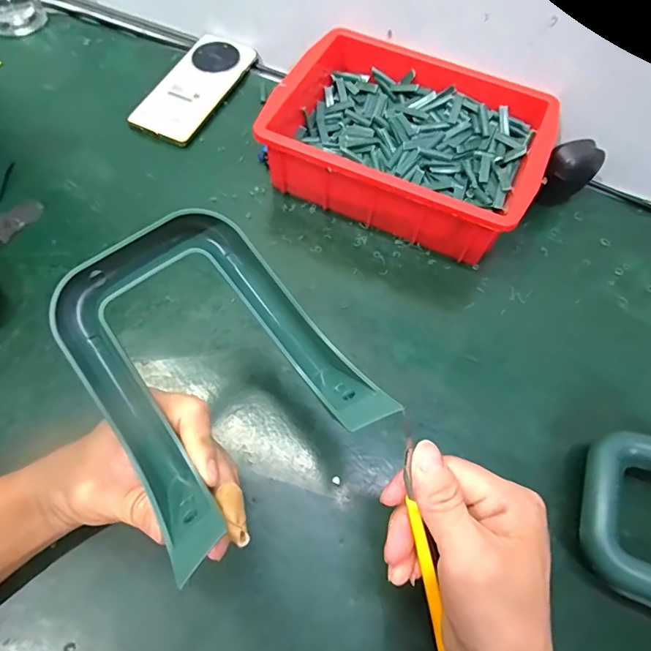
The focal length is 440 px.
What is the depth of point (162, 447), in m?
0.21
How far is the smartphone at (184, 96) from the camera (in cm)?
50.2
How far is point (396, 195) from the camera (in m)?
0.40
